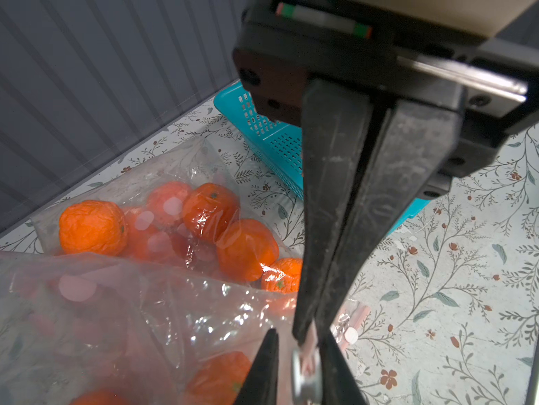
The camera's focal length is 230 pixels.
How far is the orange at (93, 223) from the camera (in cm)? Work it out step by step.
True size ≈ 5.3 cm
Opposite edges: (92, 251), (94, 200)
Size in the image = √((94 − 92)² + (251 − 200)²) = 51 px
Depth = focal length × true size ÷ size in the image = 230 × 5.3 ÷ 51 = 23.9 cm
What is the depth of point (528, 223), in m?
0.340
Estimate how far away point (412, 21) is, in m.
0.067
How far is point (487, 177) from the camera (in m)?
0.390
